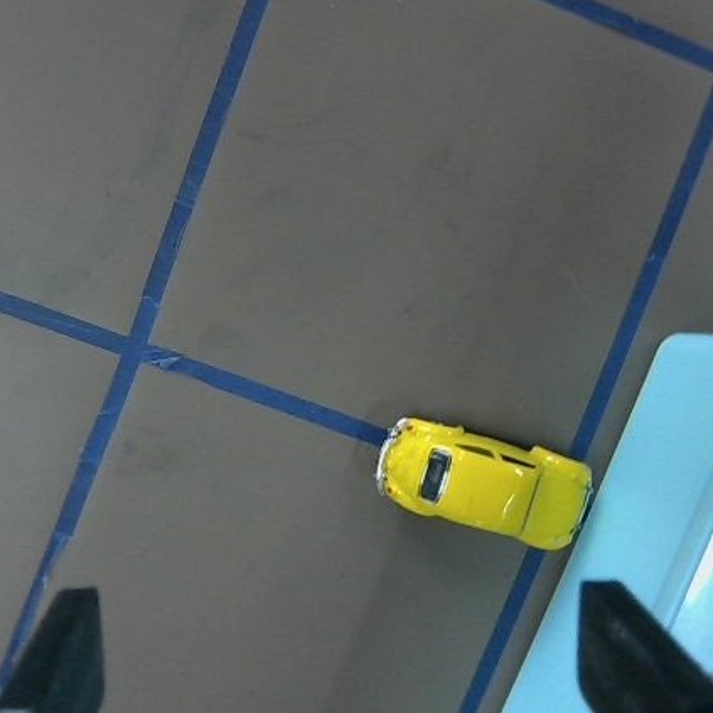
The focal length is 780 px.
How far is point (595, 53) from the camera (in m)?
0.39
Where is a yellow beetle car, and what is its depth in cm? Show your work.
Position in the image: (444, 471)
Endpoints: (380, 452), (584, 510)
Apparent size = sqrt((584 - 380)^2 + (510 - 452)^2) = 212 px
Physical size ≈ 10.6 cm
Depth = focal length * physical size / apparent size = 780 * 10.6 / 212 = 39.0 cm
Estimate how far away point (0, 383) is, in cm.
39.2
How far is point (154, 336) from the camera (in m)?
0.40
